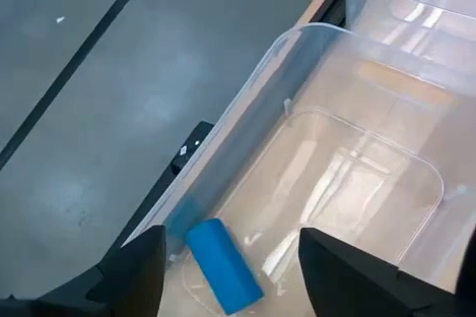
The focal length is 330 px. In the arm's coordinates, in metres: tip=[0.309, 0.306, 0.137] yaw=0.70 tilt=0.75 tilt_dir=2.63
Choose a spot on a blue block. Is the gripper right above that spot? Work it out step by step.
Blue block: pixel (223, 266)
Going straight down, the gripper lands at: (272, 275)
Gap right in the image ~ -0.028 m
Gap up in the image ~ 0.005 m
Image right, in the arm's axes = (cos(yaw), sin(yaw)) = (cos(0.70), sin(0.70)) = (0.765, 0.644)
Image up, in the arm's axes = (-sin(yaw), cos(yaw)) = (-0.644, 0.765)
Move = gap right * image right + gap up * image up = -0.028 * (0.765, 0.644) + 0.005 * (-0.644, 0.765) = (-0.025, -0.014) m
Target = tip + move = (0.309, 0.306) + (-0.025, -0.014) = (0.284, 0.292) m
Length of the move = sqrt((-0.025)**2 + (-0.014)**2) = 0.029 m
Lined up (within 0.02 m)? 0.029 >= 0.02, so no
